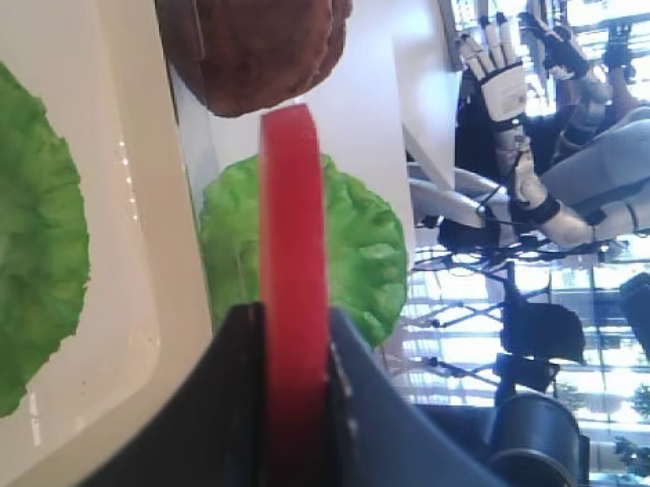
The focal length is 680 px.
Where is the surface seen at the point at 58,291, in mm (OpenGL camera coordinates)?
(-90, -16, -228)

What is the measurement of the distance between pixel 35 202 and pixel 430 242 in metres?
1.358

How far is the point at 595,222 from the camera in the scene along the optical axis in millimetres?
1390

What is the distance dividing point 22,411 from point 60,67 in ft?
0.425

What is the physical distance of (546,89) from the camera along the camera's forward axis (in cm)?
157.9

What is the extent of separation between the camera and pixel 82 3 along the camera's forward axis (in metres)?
0.269

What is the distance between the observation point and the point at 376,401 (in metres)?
0.088

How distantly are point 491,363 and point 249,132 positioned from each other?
3210 millimetres

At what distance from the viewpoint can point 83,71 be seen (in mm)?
270

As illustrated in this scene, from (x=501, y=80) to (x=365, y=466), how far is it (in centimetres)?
125.0

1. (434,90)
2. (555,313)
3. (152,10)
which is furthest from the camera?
(555,313)

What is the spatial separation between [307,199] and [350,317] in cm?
26.2

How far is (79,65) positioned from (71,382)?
126 mm

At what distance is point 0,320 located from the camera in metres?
0.206

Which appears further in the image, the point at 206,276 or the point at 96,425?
the point at 206,276

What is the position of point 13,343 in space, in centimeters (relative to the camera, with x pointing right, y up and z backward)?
(-9.7, -3.1, -20.9)

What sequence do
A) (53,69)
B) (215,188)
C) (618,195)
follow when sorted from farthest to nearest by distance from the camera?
(618,195)
(215,188)
(53,69)

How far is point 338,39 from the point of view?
308mm

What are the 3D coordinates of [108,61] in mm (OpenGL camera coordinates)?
(-94, 78, -283)

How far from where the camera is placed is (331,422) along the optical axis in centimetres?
8.7

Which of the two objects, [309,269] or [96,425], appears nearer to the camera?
[309,269]

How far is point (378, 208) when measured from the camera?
13.02 inches

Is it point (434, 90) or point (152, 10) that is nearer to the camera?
point (152, 10)
